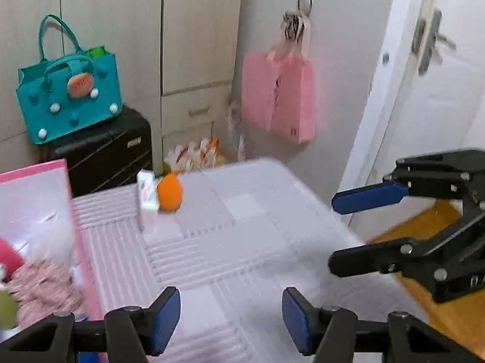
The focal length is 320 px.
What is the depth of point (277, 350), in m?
0.304
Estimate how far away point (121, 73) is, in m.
0.979
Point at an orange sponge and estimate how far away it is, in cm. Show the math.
Position in the image: (169, 188)
Opposite edges: (165, 175), (174, 211)
Span in the image = sqrt((174 - 165)^2 + (211 - 175)^2) = 37 px
Real span ≈ 5.0 cm
Distance = focal length * real span / span in the image = 320 * 5.0 / 37 = 43.2 cm
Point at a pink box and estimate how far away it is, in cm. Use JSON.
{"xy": [4, 206], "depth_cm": 31.5}
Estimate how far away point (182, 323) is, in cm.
31.8
